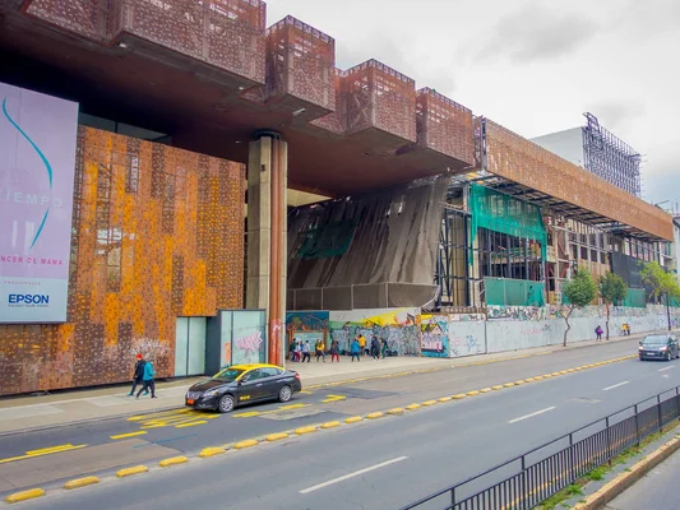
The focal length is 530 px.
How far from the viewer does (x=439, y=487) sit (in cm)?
872

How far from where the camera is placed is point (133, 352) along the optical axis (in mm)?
22817

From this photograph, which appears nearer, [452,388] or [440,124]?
[452,388]

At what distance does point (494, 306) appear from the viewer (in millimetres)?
42211

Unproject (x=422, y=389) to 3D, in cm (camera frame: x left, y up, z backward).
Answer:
(-328, -533, -2090)

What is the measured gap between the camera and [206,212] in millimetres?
26402

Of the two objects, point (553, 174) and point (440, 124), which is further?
point (553, 174)

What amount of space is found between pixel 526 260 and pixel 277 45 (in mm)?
38365

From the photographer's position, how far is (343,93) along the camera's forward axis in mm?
31765

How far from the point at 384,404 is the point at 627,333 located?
53.8 m

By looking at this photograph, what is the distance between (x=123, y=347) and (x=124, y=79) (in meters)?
12.2

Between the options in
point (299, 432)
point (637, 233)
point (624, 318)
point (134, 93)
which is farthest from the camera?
point (637, 233)

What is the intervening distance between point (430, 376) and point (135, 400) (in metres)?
13.4

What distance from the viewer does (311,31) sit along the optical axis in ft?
90.2

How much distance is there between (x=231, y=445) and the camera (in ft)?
39.9

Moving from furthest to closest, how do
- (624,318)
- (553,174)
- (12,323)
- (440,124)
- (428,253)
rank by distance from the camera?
(624,318), (553,174), (428,253), (440,124), (12,323)

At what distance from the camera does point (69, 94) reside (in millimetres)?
26586

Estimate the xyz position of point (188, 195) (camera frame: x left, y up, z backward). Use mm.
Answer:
(7346, 2871, -25675)

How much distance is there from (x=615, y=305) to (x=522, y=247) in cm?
1770

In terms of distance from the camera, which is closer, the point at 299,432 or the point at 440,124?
the point at 299,432

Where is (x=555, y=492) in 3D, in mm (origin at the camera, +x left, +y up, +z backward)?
(-3246, -3582, -7926)

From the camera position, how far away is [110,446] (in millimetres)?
12489

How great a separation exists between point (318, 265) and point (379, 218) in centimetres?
822
